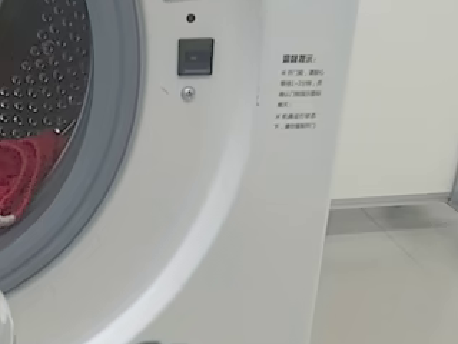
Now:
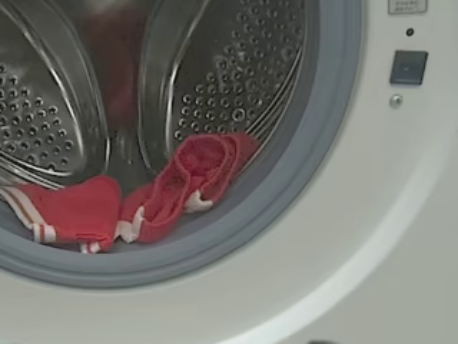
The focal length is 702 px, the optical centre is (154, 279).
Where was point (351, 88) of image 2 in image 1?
[137, 83]
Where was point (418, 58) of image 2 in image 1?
[204, 45]
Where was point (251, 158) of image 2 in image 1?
[45, 167]
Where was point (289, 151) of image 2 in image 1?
[82, 157]
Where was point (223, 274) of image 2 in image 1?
[36, 294]
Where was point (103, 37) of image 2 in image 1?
out of view
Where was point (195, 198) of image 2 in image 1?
out of view
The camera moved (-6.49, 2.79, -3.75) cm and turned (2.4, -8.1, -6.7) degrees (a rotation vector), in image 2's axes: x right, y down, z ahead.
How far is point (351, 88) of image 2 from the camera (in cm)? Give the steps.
Match in image 1: (137, 83)
Lens distortion: small
Without the rotation = (137, 83) rotated by (-2.4, 8.1, 6.7) degrees = (257, 118)
Shift in x = 257 - 351 = -94 px
Pixels from centre = 257 - 154 = 103 px
Depth = (focal length · move right - pixels from centre · move ahead) / shift = (702 · (-6.49) - 103 · (-3.75)) / (-94) = (-4555.98 - (-386.25)) / (-94) = -4169.73 / (-94) = 44.4 cm
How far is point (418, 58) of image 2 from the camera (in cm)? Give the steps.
Match in image 1: (204, 45)
Lens distortion: small
Without the rotation = (204, 45) rotated by (-2.4, 8.1, 6.7) degrees = (330, 86)
Shift in x = 330 - 418 = -88 px
Pixels from centre = 330 - 154 = 176 px
Depth = (focal length · move right - pixels from centre · move ahead) / shift = (702 · (-6.49) - 176 · (-3.75)) / (-88) = (-4555.98 - (-660)) / (-88) = -3895.98 / (-88) = 44.3 cm
